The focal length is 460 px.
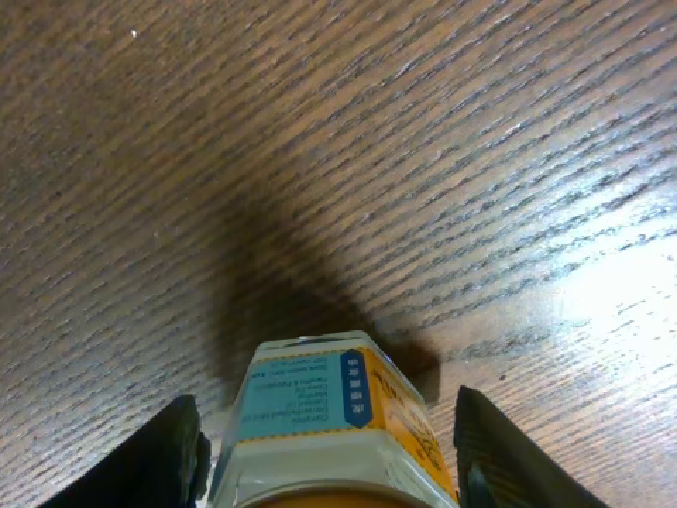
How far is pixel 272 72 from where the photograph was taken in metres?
0.08

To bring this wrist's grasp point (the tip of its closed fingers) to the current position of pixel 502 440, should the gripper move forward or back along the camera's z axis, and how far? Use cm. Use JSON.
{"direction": "back", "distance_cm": 2.2}

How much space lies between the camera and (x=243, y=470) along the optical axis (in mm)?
64

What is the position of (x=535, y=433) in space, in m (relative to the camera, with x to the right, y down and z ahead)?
(0.047, 0.043, 0.112)

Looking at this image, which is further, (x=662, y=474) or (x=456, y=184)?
(x=662, y=474)

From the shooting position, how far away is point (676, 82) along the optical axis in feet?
0.28

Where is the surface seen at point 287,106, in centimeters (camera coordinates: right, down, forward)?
(-0.9, -2.7, 8.2)

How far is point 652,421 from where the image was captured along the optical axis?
0.369 feet

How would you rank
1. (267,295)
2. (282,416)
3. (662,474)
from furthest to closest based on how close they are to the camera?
1. (662,474)
2. (267,295)
3. (282,416)

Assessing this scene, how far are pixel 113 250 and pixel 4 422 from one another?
0.06 meters

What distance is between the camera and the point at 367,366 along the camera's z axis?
8.4 centimetres

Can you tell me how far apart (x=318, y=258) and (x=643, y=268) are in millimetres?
67

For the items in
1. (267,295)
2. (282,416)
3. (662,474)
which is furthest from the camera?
(662,474)

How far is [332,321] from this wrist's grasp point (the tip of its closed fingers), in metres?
0.02

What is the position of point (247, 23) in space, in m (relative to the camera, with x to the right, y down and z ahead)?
(-0.016, -0.039, 0.077)

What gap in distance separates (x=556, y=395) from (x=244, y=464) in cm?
7.7

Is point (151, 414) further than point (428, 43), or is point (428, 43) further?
point (151, 414)

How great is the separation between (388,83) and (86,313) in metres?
0.08

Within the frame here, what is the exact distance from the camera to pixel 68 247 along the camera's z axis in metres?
0.09

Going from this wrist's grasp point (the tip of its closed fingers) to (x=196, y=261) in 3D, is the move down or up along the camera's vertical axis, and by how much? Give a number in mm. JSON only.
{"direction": "up", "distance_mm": 33}

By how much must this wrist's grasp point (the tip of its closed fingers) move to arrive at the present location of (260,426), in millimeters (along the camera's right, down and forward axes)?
(-6, -7, -23)

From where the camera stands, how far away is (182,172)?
0.279ft

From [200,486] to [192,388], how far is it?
0.067ft

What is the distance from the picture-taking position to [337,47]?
0.260 feet

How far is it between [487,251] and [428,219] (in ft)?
0.05

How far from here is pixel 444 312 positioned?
0.324 feet
